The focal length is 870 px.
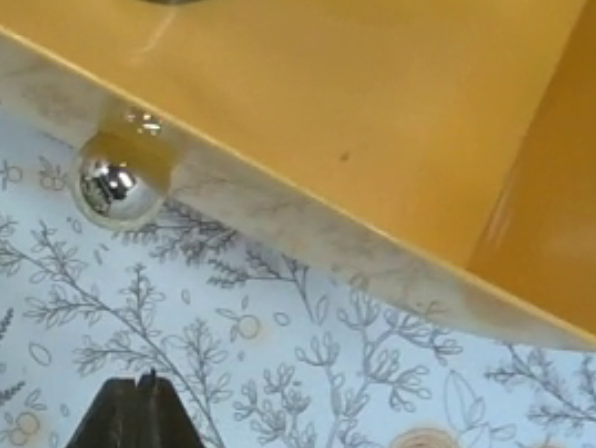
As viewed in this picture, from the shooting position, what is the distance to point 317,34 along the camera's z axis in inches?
9.88

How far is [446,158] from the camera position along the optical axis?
0.261 meters

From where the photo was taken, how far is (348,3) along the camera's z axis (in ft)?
0.834

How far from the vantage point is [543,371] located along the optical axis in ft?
1.261

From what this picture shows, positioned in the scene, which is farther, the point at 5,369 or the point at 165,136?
the point at 5,369

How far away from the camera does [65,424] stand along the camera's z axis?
1.051 feet

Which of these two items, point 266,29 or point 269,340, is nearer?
point 266,29

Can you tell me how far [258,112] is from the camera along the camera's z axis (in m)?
0.245

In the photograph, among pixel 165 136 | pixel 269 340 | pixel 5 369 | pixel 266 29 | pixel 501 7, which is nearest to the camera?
pixel 165 136

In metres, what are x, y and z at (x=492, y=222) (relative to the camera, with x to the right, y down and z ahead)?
(0.054, 0.000, 0.262)

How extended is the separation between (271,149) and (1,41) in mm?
98

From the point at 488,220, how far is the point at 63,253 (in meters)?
0.155

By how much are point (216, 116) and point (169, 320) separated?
0.118 meters

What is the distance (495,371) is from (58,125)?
0.235 meters

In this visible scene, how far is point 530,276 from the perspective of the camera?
9.21 inches

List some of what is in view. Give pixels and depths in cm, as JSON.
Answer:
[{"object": "yellow drawer", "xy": [446, 34], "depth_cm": 26.3}]

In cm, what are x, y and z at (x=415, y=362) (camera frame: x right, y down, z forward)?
(4.7, 5.7, 36.6)

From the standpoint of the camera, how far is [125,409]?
0.121 m
